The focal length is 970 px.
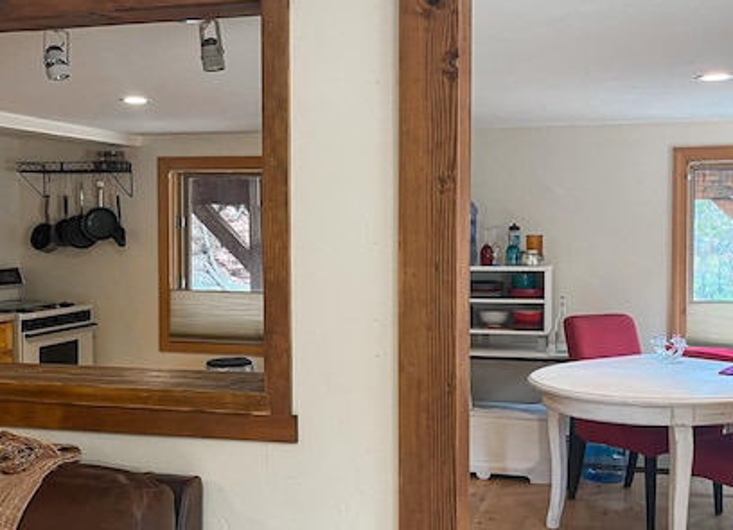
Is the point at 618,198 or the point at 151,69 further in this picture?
the point at 618,198

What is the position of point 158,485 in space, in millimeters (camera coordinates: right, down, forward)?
(-459, 490, 2101)

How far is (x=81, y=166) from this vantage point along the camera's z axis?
6.35m

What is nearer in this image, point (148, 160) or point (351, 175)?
point (351, 175)

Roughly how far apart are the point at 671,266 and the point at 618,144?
772 millimetres

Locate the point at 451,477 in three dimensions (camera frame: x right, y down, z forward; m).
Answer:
(0.18, 0.46, 2.09)

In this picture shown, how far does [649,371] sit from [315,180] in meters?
2.89

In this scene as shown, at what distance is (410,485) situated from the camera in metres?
2.12

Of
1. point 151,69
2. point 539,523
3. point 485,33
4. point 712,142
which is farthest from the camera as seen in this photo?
point 712,142

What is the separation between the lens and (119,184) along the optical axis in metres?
6.43

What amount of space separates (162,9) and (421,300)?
36.3 inches

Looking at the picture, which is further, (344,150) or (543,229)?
(543,229)

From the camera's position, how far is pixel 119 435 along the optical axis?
2339 millimetres

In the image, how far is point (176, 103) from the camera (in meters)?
4.66

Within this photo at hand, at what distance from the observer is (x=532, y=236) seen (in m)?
5.89

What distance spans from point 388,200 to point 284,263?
11.2 inches

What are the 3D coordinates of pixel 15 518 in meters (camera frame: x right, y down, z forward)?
(-0.74, 0.54, 1.98)

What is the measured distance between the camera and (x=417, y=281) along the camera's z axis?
209cm

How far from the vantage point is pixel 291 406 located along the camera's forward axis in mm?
2220

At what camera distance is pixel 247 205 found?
6426 millimetres

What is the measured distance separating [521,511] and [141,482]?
3.15 m

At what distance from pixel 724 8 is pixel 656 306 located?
10.7 feet

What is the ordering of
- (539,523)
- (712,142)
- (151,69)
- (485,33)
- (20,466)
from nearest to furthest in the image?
(20,466) → (485,33) → (151,69) → (539,523) → (712,142)
